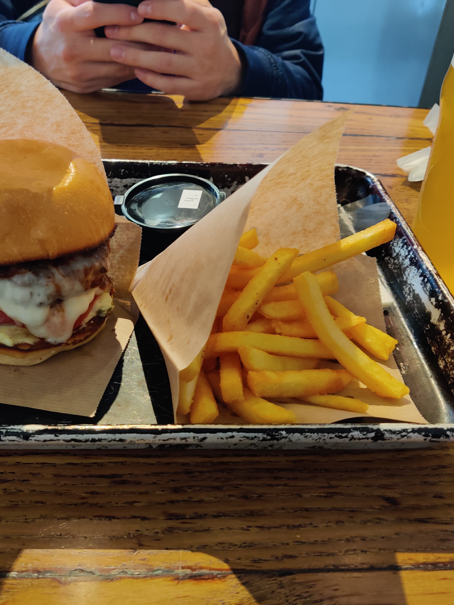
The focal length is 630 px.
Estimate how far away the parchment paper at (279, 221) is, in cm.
31.5
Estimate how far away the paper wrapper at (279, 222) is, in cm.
31.5
